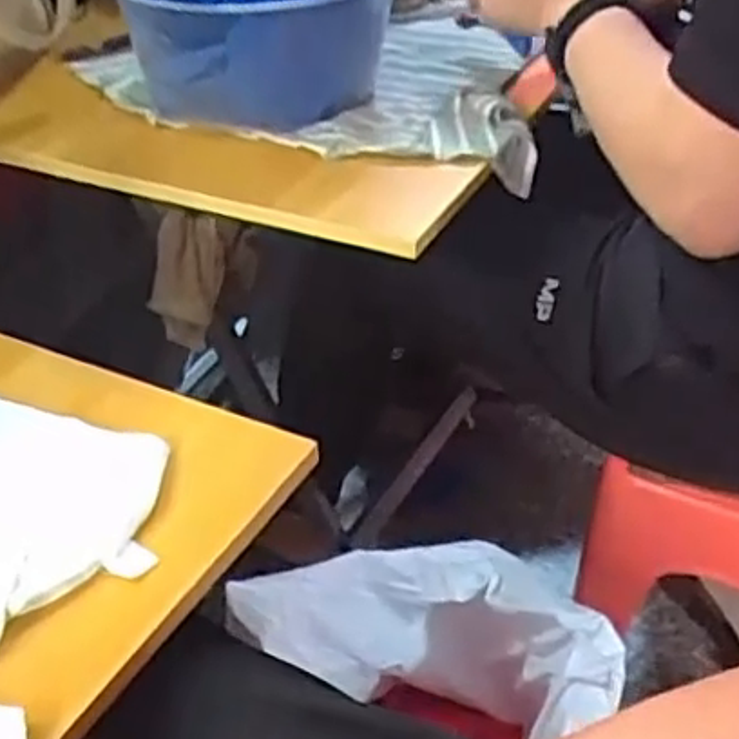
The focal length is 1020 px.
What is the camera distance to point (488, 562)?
852mm

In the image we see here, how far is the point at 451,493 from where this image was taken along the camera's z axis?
1281 millimetres

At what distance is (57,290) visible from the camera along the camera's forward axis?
1.029 m

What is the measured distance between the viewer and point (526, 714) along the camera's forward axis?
0.940 m

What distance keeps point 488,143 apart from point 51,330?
53.0 cm

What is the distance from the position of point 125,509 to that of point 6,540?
0.063 meters

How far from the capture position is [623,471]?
0.808 m

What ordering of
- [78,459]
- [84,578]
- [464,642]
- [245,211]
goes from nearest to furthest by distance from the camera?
[84,578] → [78,459] → [245,211] → [464,642]

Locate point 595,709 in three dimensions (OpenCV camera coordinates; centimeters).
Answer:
(16.3, 24.9, 73.4)

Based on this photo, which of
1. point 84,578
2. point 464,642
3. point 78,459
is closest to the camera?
point 84,578

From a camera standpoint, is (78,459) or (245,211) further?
(245,211)

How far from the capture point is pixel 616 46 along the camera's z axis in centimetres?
70.7

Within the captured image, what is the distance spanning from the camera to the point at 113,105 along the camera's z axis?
0.856 metres

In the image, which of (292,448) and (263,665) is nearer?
(263,665)

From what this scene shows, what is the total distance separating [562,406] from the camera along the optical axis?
2.592 feet

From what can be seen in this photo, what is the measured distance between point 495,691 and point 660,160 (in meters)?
0.505

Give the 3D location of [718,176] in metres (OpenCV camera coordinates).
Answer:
(0.194, -0.105, 0.608)

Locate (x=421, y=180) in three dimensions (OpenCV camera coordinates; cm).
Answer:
(3.5, -13.3, 76.1)

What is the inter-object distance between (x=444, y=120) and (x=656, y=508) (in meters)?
0.338

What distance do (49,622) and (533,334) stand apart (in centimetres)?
44.1

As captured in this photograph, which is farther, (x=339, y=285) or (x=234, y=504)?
(x=339, y=285)

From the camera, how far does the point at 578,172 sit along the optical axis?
2.568ft

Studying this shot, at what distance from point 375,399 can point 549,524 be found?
0.268 meters
